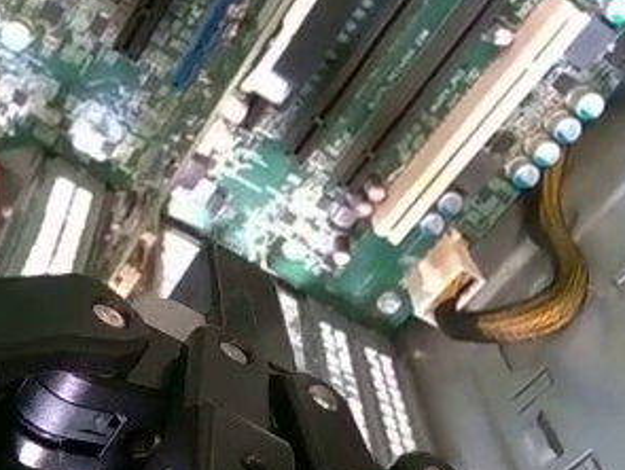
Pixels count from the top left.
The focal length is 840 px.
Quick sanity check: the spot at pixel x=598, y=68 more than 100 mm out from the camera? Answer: Yes.
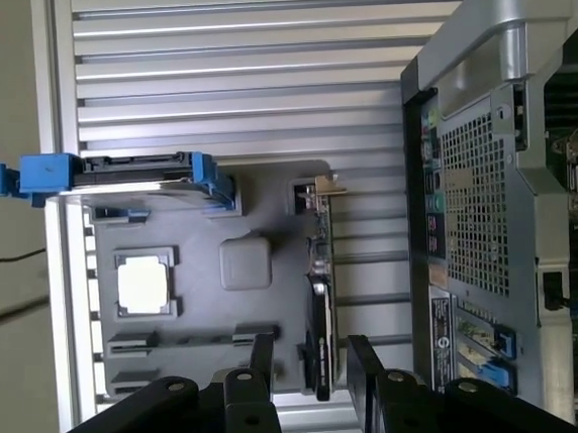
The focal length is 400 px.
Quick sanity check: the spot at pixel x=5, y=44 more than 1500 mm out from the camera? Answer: No.
